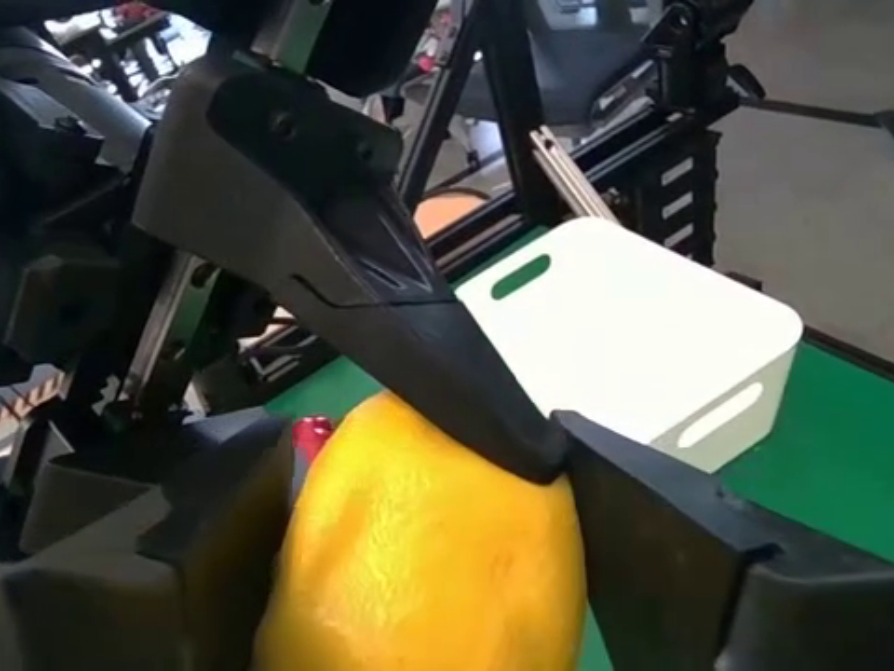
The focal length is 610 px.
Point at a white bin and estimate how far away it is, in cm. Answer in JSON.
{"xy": [641, 343], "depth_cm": 36.5}
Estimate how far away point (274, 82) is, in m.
0.100
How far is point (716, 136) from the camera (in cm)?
67.5
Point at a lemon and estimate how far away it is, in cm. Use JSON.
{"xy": [431, 580], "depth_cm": 7.8}
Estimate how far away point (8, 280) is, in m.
0.112
